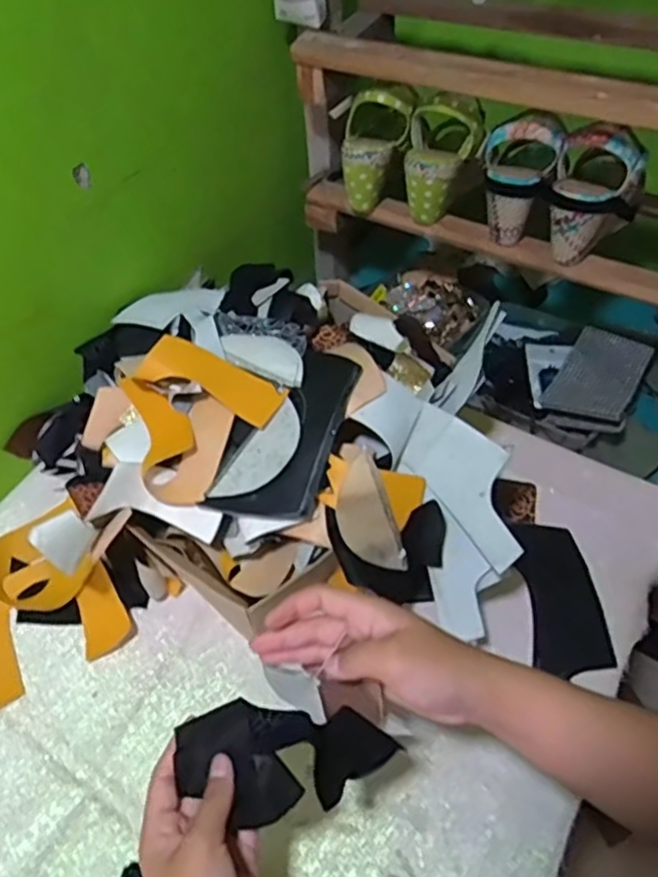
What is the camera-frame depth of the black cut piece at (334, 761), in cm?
41.1
